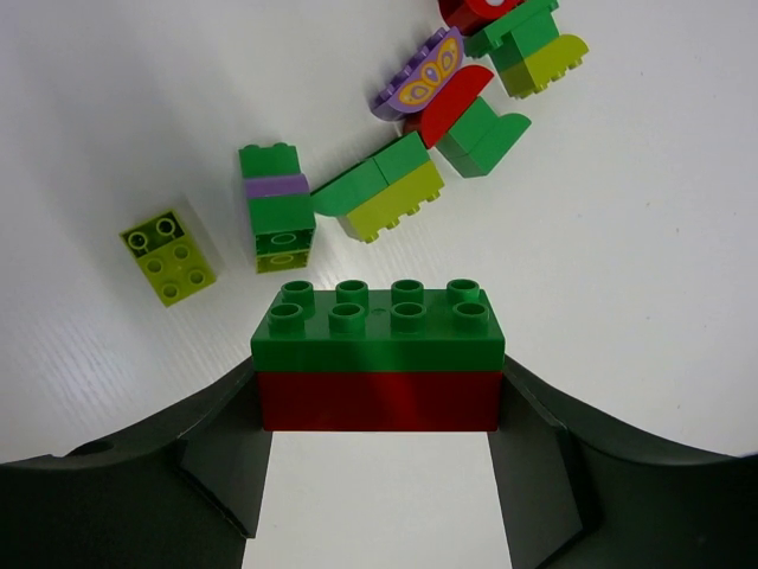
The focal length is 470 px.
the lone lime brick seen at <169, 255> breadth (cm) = 3
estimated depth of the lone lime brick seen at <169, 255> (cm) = 26
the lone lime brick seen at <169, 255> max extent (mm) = 46
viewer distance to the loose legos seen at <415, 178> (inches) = 11
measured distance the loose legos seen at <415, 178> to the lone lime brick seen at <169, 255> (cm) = 15
